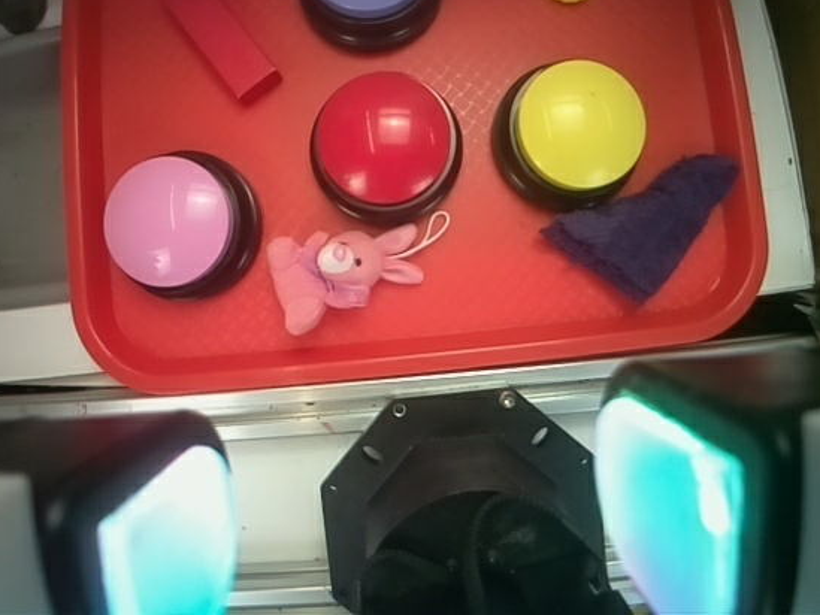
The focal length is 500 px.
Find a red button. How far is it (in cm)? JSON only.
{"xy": [384, 135], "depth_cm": 25.9}
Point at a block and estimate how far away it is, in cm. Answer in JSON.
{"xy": [218, 32], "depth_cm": 28.4}
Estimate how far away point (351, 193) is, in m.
0.263
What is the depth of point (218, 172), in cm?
26.8
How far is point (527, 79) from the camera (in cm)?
27.5
